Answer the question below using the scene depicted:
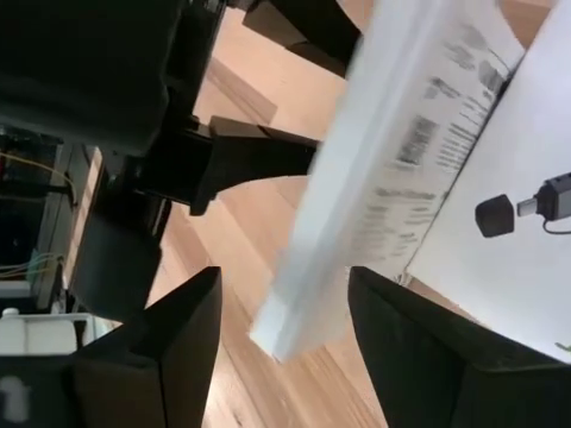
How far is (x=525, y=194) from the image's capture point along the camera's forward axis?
13.4cm

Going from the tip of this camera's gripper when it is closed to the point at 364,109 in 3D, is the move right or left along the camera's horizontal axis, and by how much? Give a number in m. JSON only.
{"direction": "right", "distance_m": 0.020}

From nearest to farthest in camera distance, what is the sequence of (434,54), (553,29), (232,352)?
(434,54) < (553,29) < (232,352)

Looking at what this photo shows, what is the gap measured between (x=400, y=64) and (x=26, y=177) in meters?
4.967

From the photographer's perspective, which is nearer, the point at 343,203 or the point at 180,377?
the point at 180,377

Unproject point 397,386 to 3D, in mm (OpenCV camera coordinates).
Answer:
(23, 35, 80)

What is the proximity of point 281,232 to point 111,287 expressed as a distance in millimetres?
134

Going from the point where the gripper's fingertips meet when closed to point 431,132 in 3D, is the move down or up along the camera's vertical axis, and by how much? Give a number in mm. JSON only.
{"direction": "up", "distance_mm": 45}

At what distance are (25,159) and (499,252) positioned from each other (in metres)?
4.893

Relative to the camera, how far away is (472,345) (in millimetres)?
65

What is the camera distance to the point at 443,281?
0.152 meters

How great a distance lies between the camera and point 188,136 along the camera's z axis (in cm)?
11.8

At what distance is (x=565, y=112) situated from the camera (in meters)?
0.127

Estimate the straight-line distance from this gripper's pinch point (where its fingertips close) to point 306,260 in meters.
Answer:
0.010

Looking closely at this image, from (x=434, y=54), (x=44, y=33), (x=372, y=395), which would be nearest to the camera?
(x=44, y=33)

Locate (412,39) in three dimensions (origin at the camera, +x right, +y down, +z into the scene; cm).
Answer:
(3.0, -4.2, 9.6)

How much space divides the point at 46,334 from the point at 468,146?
0.504m

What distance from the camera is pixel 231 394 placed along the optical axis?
10.61 inches

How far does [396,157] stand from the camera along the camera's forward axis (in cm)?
11.5

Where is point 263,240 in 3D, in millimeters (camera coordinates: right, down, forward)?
(-15, 18, 257)

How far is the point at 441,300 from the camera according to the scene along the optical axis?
152 millimetres

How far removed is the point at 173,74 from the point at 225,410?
0.240 meters

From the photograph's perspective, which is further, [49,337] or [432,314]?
[49,337]

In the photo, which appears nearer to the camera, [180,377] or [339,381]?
[180,377]

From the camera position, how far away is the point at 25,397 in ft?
0.111

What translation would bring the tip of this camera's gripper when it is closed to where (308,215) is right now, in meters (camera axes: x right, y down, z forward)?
(0.006, -0.020, 0.006)

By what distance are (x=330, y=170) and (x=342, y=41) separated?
0.169ft
